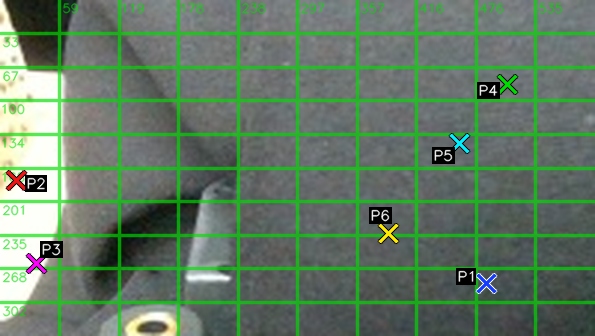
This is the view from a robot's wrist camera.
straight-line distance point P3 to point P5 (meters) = 0.239
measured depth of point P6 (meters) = 0.061
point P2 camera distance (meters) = 0.319
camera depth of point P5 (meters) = 0.059
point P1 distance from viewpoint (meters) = 0.057
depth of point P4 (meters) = 0.059
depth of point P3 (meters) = 0.260
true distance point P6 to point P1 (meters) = 0.010
